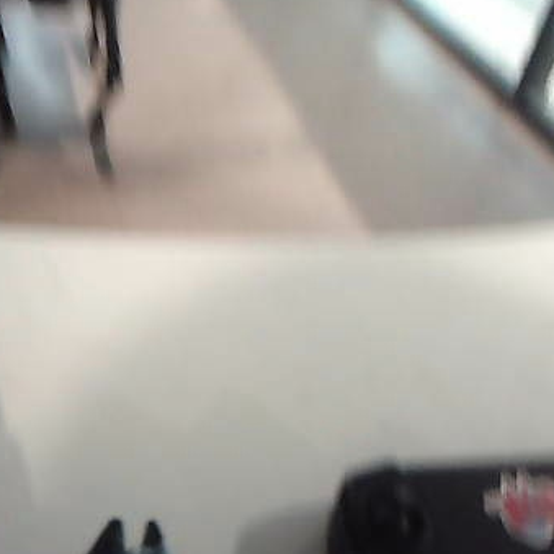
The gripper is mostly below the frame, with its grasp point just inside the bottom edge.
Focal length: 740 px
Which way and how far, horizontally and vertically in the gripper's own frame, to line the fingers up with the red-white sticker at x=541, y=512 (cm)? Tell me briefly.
You'd move 16.8 centimeters to the right and 20.0 centimeters down.
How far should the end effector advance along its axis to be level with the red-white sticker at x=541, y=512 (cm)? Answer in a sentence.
In the gripper's forward direction, the gap from the tips to the red-white sticker at x=541, y=512 measures 18.6 centimeters.
